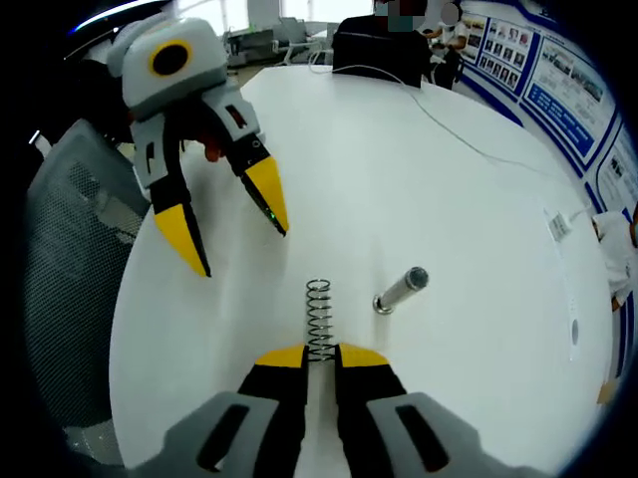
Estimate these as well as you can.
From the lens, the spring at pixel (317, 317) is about 5.4 inches away.
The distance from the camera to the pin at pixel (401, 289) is 3.9 inches.
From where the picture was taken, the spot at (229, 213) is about 6.9 inches away.
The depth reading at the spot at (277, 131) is 9.4 inches.
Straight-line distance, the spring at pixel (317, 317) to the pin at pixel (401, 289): 2.5 inches.
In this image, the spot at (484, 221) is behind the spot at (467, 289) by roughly 1.4 inches.
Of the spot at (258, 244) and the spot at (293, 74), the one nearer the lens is the spot at (258, 244).
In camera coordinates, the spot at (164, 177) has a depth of 3.9 inches.
